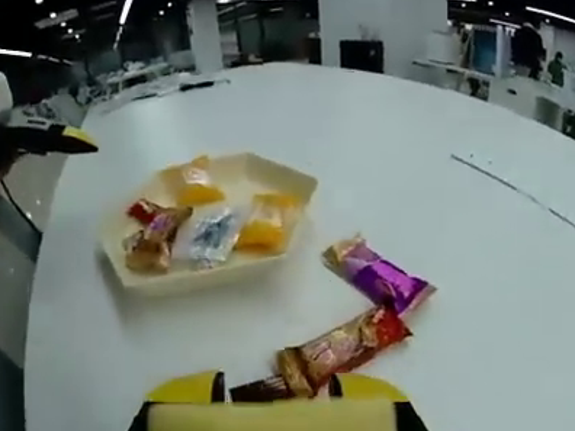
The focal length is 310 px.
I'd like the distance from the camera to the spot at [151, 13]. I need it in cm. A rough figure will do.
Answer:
464 cm.
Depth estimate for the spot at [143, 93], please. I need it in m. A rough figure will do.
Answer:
1.19 m.
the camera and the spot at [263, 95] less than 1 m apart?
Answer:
Yes.
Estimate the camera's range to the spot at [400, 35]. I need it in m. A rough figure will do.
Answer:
2.35 m.
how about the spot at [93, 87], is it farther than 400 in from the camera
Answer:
No.
